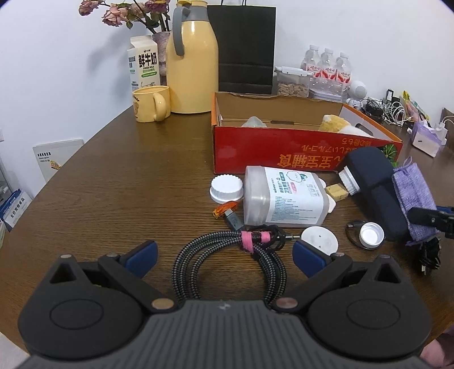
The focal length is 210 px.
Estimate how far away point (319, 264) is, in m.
0.100
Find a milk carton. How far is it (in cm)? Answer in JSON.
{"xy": [142, 51], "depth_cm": 47.1}
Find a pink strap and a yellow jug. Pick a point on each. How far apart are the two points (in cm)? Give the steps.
Pink strap: pixel (246, 236), depth ≈ 18.2 cm
Yellow jug: pixel (193, 54), depth ≈ 42.5 cm
Offset across the image ≈ 37.5 cm
Depth offset = 42.5 - 18.2 = 24.3 cm
Total distance = √(offset across the image² + depth offset²) = √(37.5² + 24.3²) = 44.7 cm
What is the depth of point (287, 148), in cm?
26.7
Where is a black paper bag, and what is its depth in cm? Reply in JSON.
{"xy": [245, 30], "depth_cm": 49.7}
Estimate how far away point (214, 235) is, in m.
0.186
